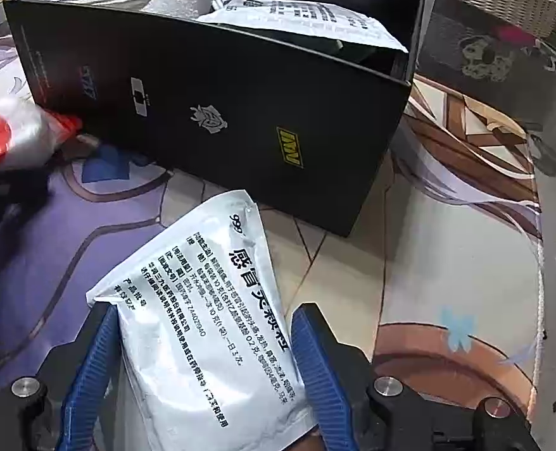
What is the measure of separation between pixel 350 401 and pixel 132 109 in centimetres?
13.7

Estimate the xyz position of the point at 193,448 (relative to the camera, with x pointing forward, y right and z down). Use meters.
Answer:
(0.098, -0.022, 0.066)

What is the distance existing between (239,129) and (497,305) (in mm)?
132

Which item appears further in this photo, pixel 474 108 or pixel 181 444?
pixel 474 108

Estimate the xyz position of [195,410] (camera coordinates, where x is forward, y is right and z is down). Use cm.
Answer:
(10.3, -2.2, 5.5)

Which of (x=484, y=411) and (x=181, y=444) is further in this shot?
(x=181, y=444)

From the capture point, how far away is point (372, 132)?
0.383 ft

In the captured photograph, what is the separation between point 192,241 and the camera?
0.125m

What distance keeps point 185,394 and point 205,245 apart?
4.8 centimetres

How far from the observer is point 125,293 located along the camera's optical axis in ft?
0.388

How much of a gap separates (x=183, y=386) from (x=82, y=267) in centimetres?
6.3

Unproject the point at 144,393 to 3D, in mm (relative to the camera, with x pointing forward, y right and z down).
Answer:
(105, -39, 52)

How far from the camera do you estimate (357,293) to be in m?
0.145

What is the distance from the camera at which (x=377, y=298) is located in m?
0.145

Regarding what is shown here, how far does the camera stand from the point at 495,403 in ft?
0.235

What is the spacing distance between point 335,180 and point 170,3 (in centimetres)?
10.6

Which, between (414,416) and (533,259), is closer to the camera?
(414,416)

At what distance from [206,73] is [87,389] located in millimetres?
104

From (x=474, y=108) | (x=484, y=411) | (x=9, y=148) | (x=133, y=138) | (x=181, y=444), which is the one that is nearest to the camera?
(x=484, y=411)

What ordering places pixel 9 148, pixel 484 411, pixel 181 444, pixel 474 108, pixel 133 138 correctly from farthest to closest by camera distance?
pixel 474 108 > pixel 133 138 > pixel 9 148 > pixel 181 444 > pixel 484 411

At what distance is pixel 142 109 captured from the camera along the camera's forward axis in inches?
5.80

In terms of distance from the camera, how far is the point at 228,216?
5.09 inches

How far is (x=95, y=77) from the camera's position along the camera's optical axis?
0.143 meters
